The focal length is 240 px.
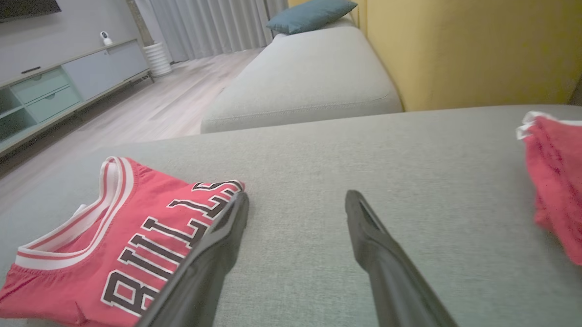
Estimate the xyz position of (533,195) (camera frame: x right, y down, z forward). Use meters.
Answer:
(0.234, 0.030, 0.220)

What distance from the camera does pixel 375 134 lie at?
14.23 inches

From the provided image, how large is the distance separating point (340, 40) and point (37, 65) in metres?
2.592

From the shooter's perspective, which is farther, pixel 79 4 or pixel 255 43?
pixel 255 43

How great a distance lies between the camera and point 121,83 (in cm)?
250.0

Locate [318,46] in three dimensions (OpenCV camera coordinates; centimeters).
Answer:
(11.8, -50.3, 106.1)

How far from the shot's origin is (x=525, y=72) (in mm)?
441

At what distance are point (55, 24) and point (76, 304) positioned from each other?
315.8 cm

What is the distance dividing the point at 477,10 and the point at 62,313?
2.236ft

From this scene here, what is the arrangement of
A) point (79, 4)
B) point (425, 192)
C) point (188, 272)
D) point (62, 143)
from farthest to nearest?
point (79, 4) > point (62, 143) > point (425, 192) > point (188, 272)

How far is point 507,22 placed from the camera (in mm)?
403

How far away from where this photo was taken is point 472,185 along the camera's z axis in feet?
0.795

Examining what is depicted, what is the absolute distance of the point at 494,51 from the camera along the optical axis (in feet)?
1.413

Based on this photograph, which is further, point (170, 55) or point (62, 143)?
point (170, 55)

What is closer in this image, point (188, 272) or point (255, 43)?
point (188, 272)

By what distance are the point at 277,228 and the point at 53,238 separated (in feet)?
0.796

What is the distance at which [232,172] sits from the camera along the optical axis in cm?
33.9

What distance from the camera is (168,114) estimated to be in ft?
6.164

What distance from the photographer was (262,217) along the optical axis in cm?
25.7

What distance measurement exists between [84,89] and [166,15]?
2080 millimetres

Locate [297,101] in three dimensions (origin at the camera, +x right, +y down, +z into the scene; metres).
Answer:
(0.016, -0.158, 0.632)

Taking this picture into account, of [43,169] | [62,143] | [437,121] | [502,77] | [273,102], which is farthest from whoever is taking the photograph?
[62,143]

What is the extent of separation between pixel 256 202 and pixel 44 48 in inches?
118.11
